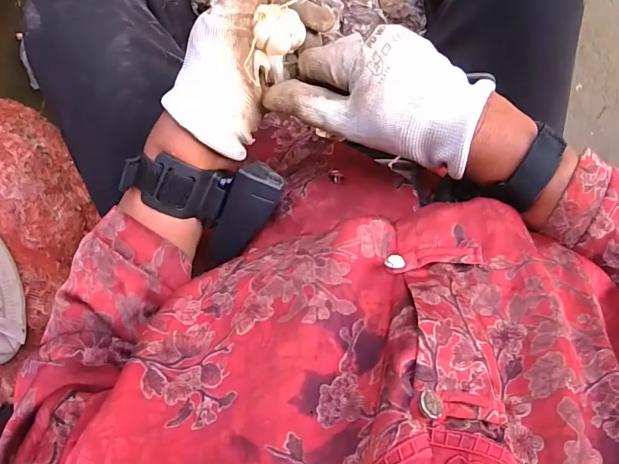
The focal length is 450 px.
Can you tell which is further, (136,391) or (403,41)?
(403,41)

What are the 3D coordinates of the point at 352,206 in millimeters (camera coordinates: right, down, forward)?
(30, -17, 315)

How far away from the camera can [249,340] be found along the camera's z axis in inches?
8.19

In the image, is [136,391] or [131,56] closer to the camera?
[136,391]

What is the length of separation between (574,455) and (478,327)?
76mm

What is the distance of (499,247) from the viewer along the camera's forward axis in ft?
0.749

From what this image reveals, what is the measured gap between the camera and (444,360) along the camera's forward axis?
0.181 metres

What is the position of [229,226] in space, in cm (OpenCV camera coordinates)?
(-5.4, -0.3, 30.5)

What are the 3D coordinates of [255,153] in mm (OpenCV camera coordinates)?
(-47, -68, 388)

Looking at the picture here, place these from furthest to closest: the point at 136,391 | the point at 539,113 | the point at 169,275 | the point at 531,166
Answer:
the point at 539,113 → the point at 169,275 → the point at 531,166 → the point at 136,391

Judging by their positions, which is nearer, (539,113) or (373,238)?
(373,238)

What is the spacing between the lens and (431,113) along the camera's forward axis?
0.253 meters

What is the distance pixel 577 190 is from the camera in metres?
0.240

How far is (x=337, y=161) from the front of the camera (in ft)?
1.132

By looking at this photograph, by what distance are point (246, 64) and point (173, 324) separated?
0.537 ft

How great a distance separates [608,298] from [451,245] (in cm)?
11.6

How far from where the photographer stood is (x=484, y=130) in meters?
0.248

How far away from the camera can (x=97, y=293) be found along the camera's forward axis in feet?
0.888

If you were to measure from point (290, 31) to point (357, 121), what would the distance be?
75 millimetres

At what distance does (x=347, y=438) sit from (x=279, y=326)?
0.062 meters

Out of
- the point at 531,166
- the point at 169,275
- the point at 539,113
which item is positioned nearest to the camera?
the point at 531,166

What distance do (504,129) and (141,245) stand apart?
9.36 inches

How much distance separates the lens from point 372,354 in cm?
20.4
